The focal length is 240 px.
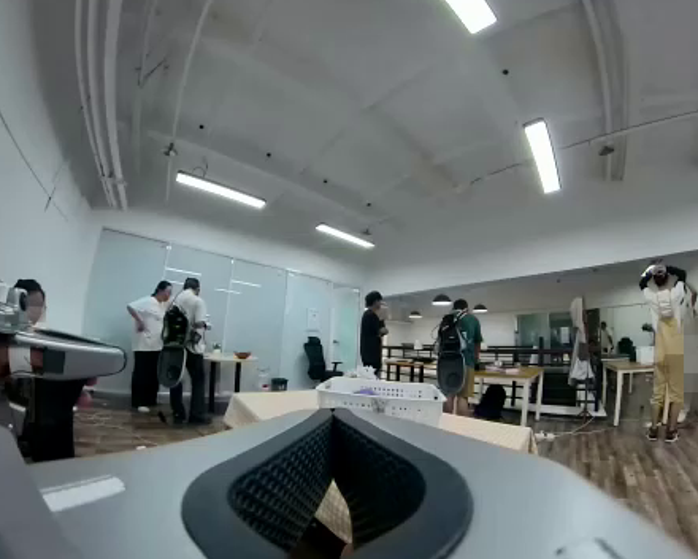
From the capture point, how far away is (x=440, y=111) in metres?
2.481

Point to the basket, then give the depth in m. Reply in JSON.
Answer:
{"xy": [383, 397], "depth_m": 0.565}

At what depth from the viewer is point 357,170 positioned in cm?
366.9

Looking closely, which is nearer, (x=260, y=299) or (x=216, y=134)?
(x=216, y=134)

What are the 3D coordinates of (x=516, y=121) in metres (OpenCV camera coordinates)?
(2.064, -1.938, 2.337)

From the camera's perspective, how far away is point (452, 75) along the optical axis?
1.981 metres

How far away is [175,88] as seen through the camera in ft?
6.478

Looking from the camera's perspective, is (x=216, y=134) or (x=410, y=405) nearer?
(x=410, y=405)

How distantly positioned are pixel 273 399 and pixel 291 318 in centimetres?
335.5

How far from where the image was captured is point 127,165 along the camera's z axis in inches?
106.98

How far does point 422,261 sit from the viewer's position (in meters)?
4.775

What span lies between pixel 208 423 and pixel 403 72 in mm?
4290

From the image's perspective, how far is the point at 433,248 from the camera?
181.93 inches

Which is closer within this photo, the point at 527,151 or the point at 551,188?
the point at 551,188

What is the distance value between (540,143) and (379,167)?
2.329 meters

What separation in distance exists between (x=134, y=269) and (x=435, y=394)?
13.288 ft

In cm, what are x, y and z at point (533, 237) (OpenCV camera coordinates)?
(289.9, -67.4, 325.9)

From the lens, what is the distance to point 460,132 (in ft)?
9.010
